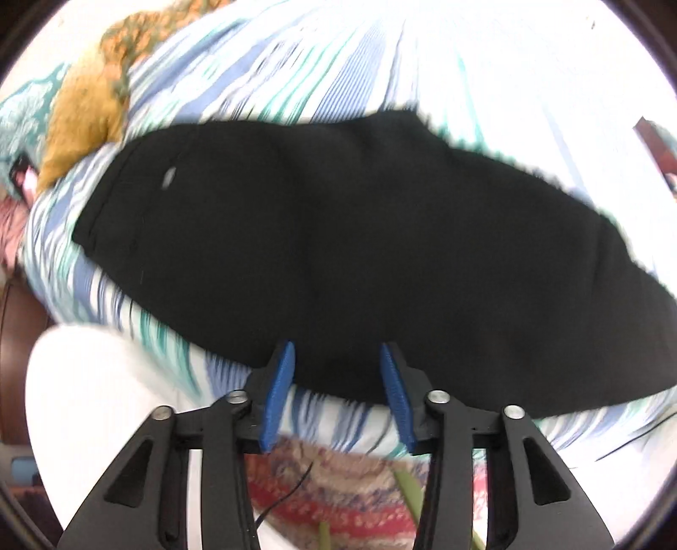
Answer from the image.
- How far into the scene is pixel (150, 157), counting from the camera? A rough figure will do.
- Pixel (150, 157) sits about 8 inches away.
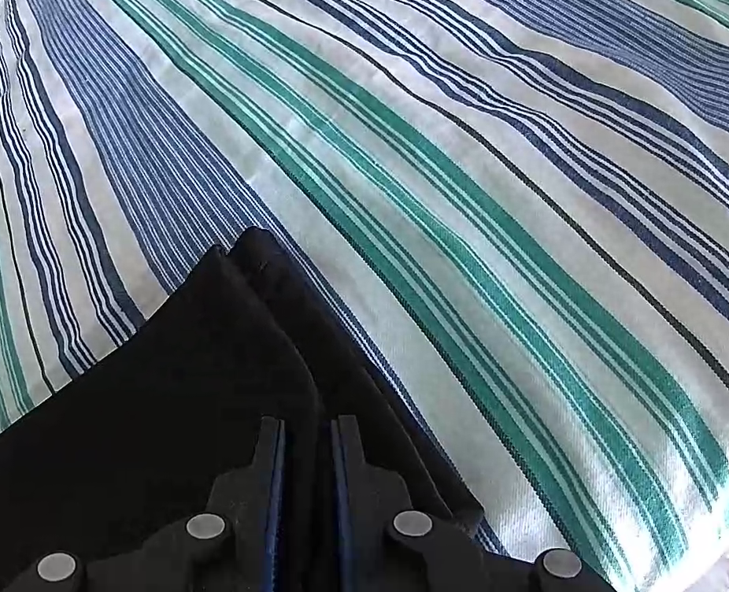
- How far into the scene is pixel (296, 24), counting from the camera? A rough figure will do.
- Pixel (296, 24) sits about 9 inches away.
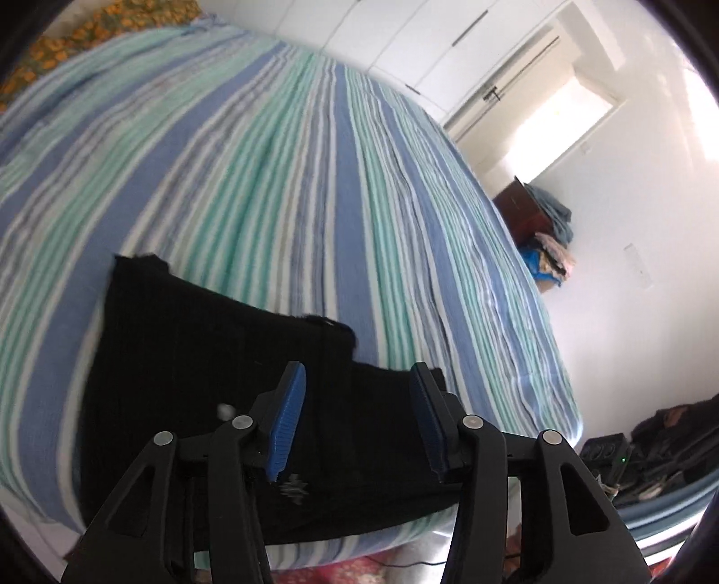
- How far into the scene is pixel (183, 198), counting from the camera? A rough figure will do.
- Pixel (183, 198) sits about 11 inches away.
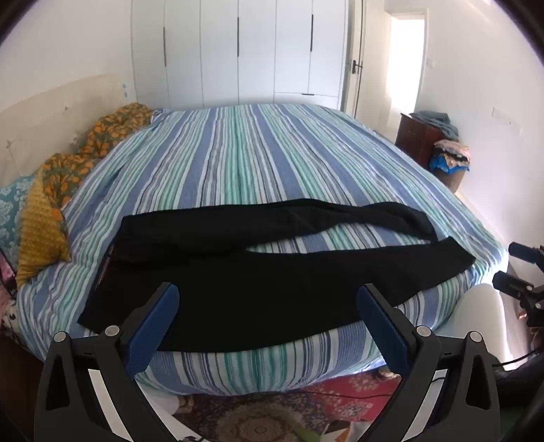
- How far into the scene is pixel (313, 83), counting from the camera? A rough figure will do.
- Pixel (313, 83) sits about 82 inches away.
